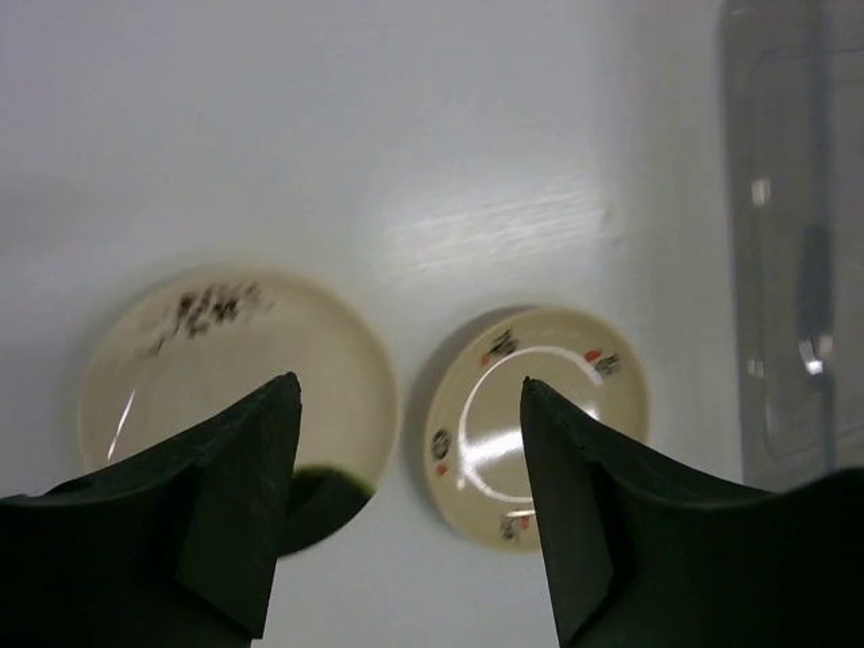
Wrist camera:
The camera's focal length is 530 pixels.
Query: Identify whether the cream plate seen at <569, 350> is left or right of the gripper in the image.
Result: Right.
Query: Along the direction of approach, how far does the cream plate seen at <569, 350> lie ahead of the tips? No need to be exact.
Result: 12 centimetres.
